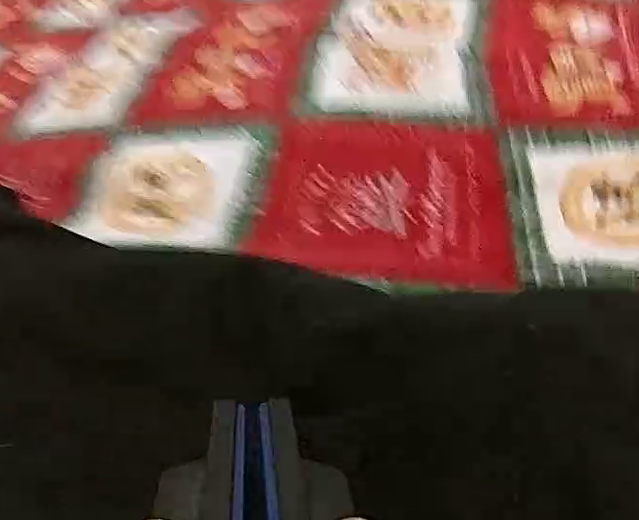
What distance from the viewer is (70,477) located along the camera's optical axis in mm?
133

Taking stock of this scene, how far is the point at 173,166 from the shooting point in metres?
0.261

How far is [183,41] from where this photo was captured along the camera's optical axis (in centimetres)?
35.3

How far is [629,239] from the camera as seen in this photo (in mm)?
178

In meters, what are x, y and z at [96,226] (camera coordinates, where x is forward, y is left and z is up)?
(0.243, 0.096, 0.015)

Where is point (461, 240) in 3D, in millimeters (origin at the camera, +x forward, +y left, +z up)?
(200, -49, 7)

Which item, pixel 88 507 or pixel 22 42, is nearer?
pixel 88 507

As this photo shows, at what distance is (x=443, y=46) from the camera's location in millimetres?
293

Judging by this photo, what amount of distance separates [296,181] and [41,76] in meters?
0.253

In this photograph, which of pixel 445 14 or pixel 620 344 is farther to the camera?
pixel 445 14

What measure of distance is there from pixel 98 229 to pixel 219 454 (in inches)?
6.71

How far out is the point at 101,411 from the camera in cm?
14.7

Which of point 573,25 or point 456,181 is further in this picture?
point 573,25

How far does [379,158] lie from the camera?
23.8cm

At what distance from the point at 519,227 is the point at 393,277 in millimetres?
49

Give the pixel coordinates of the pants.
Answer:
(429,372)

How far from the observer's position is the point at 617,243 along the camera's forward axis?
0.178 meters

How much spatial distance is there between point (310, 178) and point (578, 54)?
161 mm
